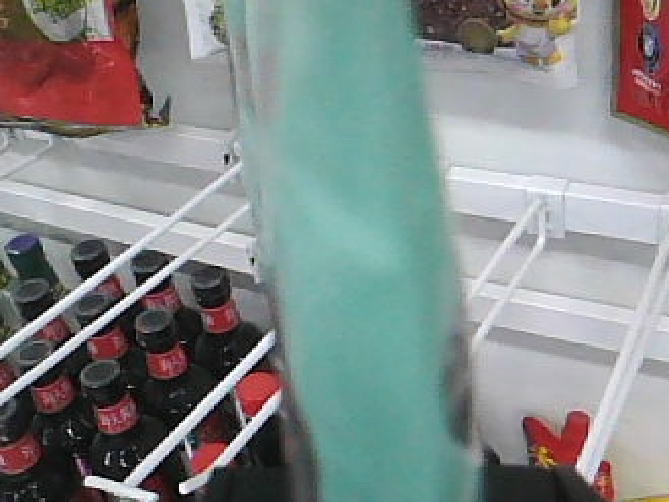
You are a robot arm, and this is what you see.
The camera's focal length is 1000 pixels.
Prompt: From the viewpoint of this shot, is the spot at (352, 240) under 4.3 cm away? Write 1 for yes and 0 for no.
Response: 0

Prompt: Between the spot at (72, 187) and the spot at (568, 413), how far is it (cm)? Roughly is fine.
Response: Best guess: 47 cm.

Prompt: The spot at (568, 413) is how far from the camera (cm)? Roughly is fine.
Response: Its depth is about 73 cm.

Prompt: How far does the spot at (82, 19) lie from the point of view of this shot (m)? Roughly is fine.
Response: 0.64 m from the camera.

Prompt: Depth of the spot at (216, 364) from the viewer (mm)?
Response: That's 845 mm.

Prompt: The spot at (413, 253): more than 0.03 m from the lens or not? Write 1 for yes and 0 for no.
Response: 1

